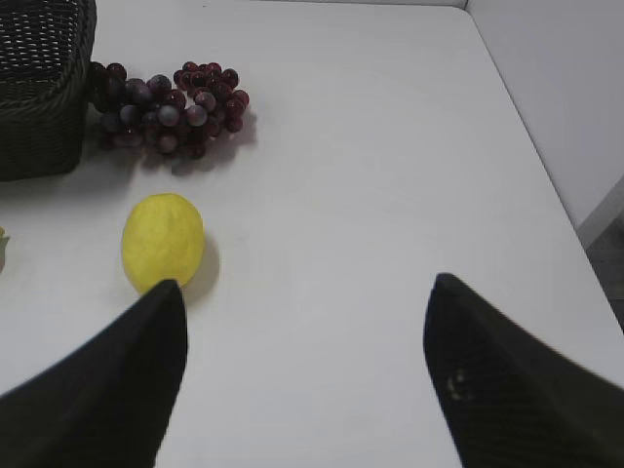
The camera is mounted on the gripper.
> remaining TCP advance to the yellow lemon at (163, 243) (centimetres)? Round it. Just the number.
21
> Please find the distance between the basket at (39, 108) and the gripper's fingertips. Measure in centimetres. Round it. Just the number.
34
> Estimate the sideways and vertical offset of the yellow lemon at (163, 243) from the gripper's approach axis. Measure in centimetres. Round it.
10 to the left, 9 down
